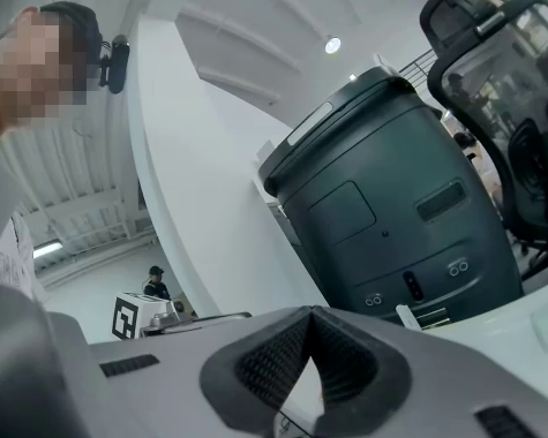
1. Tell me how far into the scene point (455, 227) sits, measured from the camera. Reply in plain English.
24.8cm, roughly.
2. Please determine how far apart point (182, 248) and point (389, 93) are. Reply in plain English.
Around 54.5cm.
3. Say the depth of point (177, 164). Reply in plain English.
The depth is 37.5cm.
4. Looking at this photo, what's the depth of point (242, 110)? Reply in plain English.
263.8cm.
